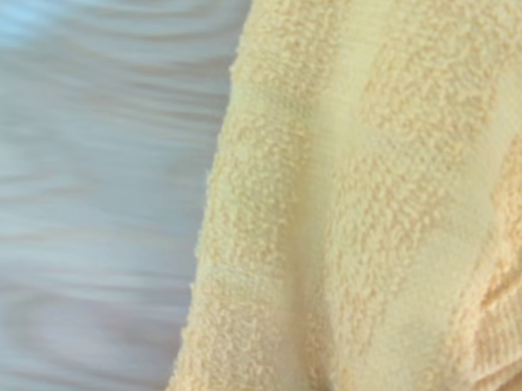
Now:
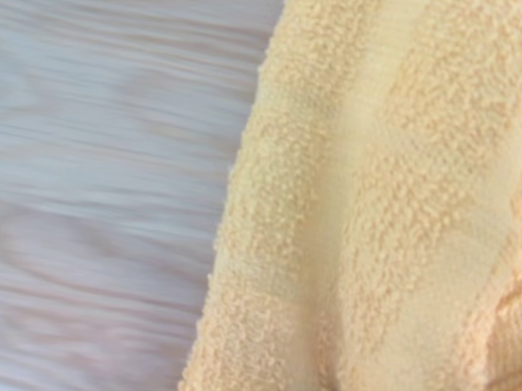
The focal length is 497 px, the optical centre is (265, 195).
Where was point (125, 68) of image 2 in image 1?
[119, 140]
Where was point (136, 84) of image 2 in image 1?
[130, 156]
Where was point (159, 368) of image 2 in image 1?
out of view
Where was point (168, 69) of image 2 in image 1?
[163, 140]
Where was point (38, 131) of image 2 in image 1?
[33, 207]
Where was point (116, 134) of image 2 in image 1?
[110, 208]
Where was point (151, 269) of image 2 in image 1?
[146, 347]
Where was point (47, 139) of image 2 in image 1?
[42, 215]
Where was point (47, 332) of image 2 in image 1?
out of view
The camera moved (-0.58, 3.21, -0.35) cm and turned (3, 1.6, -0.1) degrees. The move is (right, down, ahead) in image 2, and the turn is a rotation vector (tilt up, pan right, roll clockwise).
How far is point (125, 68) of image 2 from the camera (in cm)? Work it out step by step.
Match in image 1: (119, 140)
Lens distortion: small
With the camera's turn undone = (119, 140) rotated by (-3, -1.6, 0.1) degrees = (105, 166)
Shift in y = 166 - 68 = 98 px
Pixels from centre = 166 - 195 = -29 px
Depth = (focal length · move down - pixels from centre · move ahead) / shift = (497 · 3.21 - (-29) · (-0.35)) / 98 = (1595.37 - 10.15) / 98 = 1585.22 / 98 = 16.2 cm
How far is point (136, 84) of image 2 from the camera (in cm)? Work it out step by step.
Match in image 1: (130, 156)
Lens distortion: small
With the camera's turn undone = (130, 156) rotated by (-3, -1.6, 0.1) degrees = (115, 182)
Shift in y = 182 - 84 = 98 px
Pixels from centre = 182 - 195 = -13 px
Depth = (focal length · move down - pixels from centre · move ahead) / shift = (497 · 3.21 - (-13) · (-0.35)) / 98 = (1595.37 - 4.55) / 98 = 1590.82 / 98 = 16.2 cm
